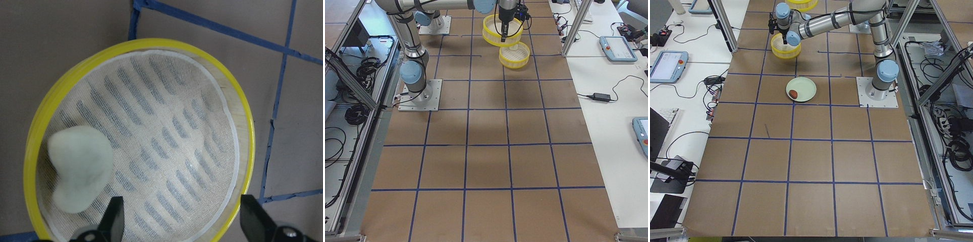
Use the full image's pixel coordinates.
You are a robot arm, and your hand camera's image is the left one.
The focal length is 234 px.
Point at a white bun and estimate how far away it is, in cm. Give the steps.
Pixel: (80, 169)
Endpoints: (77, 126), (86, 209)
Span in pixels = sqrt((86 - 77)^2 + (209 - 126)^2) = 83 px
Real span ≈ 7.5 cm
Depth = focal length * real span / span in pixels = 234 * 7.5 / 83 = 21.1 cm
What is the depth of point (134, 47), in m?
0.194
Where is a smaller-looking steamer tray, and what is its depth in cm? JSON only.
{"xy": [247, 146], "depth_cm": 26.4}
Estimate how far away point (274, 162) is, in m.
0.375
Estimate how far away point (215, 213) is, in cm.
27.6
